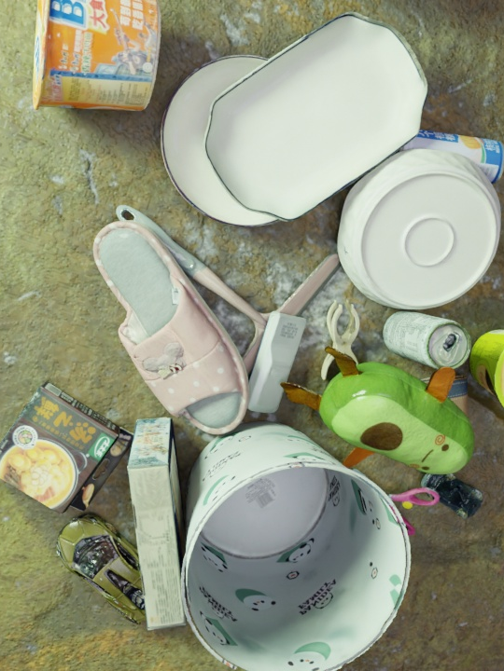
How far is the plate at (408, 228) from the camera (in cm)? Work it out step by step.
Edge pixels: (337, 232), (501, 231)
True size parallel to the image plane ≈ 19.6 cm
Size in the image = √((501 − 337)² + (232 − 231)²) = 164 px
Focal length ≈ 860 px
Depth = focal length × true size / size in the image = 860 × 19.6 / 164 = 102.8 cm
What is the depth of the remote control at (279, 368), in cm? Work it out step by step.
Edge pixels: (290, 314), (258, 413)
True size parallel to the image plane ≈ 12.5 cm
Size in the image = √((290 − 258)² + (413 − 314)²) = 104 px
Depth = focal length × true size / size in the image = 860 × 12.5 / 104 = 103.4 cm
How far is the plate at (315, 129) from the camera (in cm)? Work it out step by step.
Edge pixels: (221, 180), (413, 53)
True size parallel to the image plane ≈ 25.8 cm
Size in the image = √((413 − 221)² + (180 − 53)²) = 230 px
Depth = focal length × true size / size in the image = 860 × 25.8 / 230 = 96.5 cm
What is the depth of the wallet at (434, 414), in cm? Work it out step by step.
Edge pixels: (441, 368), (445, 473)
True size parallel to the image plane ≈ 13.7 cm
Size in the image = √((445 − 441)² + (473 − 368)²) = 105 px
Depth = focal length × true size / size in the image = 860 × 13.7 / 105 = 112.2 cm
